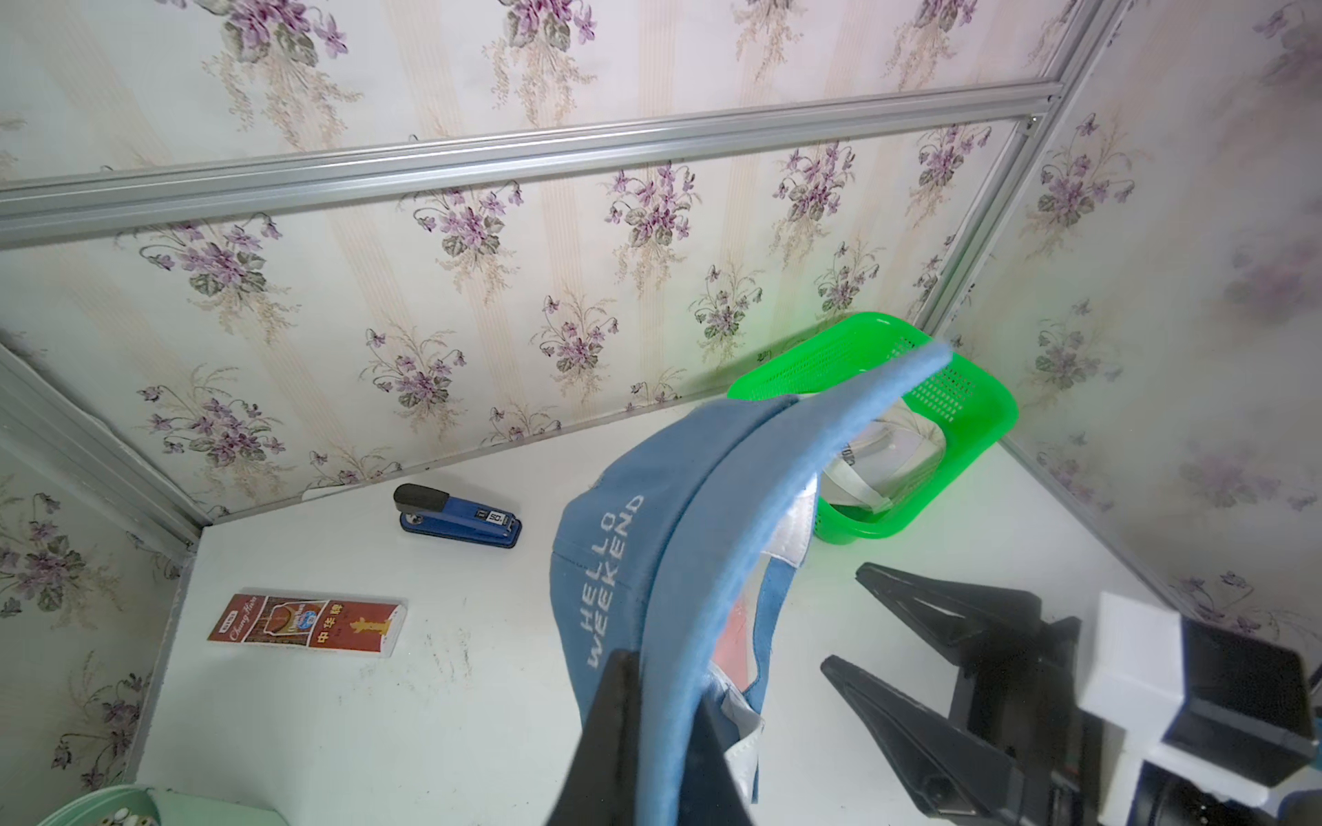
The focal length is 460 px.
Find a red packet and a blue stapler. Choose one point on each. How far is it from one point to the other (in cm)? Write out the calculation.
Red packet: pixel (308, 621), depth ≈ 51.1 cm
Blue stapler: pixel (458, 514), depth ≈ 56.7 cm
Gap across the image ≈ 17.2 cm
Depth gap = 56.7 − 51.1 = 5.6 cm
Straight-line distance = √(gap across the image² + depth gap²) = √(17.2² + 5.6²) = 18.1 cm
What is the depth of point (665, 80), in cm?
48.4
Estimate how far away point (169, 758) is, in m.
0.441
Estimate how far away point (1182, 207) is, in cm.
56.1
